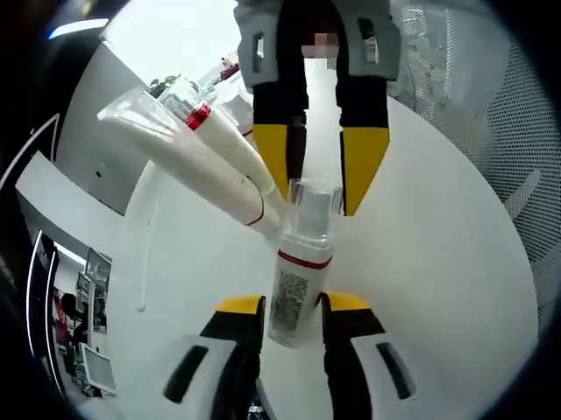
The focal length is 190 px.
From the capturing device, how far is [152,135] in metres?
0.084

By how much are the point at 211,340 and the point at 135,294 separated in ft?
1.518

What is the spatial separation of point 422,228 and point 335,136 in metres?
0.157

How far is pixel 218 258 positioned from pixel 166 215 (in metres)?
0.248

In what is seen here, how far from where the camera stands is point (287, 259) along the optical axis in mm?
97

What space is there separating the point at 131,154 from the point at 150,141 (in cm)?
305.1

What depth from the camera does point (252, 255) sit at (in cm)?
19.6

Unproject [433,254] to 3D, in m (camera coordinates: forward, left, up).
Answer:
(0.108, -0.119, -0.035)

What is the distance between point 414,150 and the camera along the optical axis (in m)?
0.155

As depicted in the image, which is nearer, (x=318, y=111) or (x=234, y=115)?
(x=234, y=115)

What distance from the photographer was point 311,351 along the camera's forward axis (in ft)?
0.393

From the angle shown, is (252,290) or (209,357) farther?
(252,290)

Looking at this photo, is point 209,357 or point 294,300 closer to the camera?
point 209,357

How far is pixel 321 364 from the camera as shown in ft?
0.360

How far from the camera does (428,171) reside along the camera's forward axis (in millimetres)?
138

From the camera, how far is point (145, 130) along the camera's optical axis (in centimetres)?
8.0

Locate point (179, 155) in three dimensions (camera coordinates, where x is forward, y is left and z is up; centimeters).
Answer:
(10.2, 6.7, 3.5)
